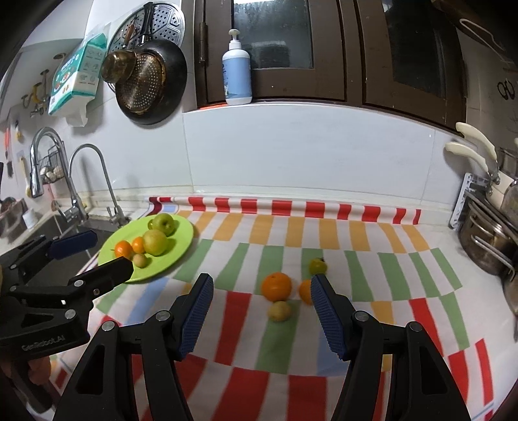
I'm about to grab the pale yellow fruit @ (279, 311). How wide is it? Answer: Roughly 1 in.
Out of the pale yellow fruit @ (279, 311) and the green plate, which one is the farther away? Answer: The green plate.
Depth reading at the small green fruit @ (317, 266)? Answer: Roughly 11 in.
